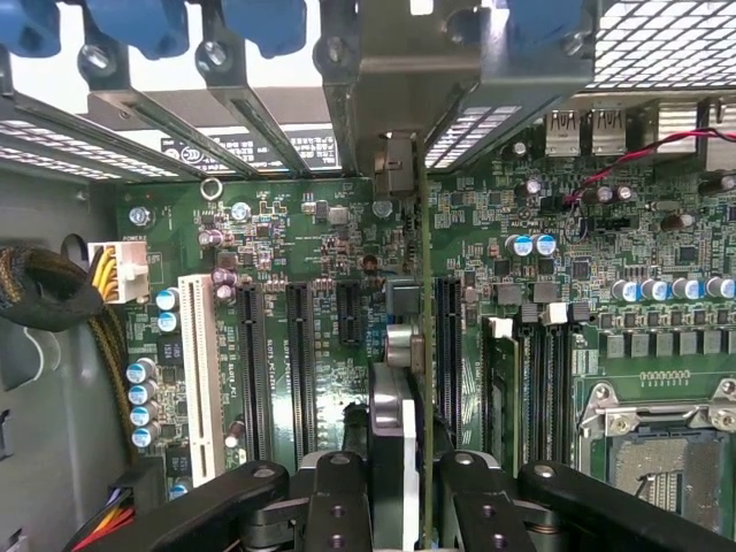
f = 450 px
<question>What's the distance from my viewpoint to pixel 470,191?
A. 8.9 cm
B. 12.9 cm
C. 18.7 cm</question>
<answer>C.</answer>
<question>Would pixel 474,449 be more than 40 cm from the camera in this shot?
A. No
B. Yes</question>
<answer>A.</answer>
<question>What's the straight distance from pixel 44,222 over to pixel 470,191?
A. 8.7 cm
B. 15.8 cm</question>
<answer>B.</answer>
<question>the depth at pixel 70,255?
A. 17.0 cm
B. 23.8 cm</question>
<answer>A.</answer>
